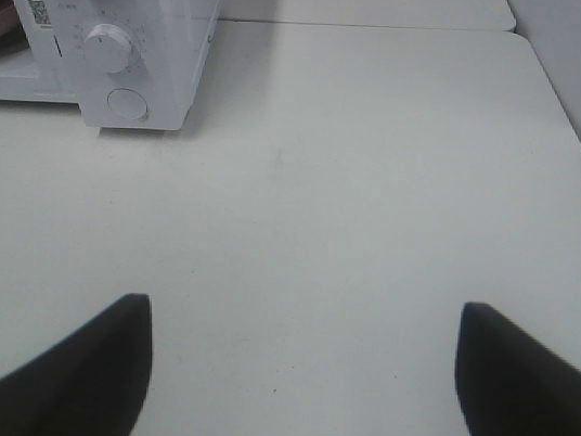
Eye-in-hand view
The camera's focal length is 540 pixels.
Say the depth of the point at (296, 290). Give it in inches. 16.9 in
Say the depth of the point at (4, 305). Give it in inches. 16.6 in
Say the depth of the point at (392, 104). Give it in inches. 22.8 in
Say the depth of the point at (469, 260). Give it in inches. 17.7 in
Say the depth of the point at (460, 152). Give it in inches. 21.0 in
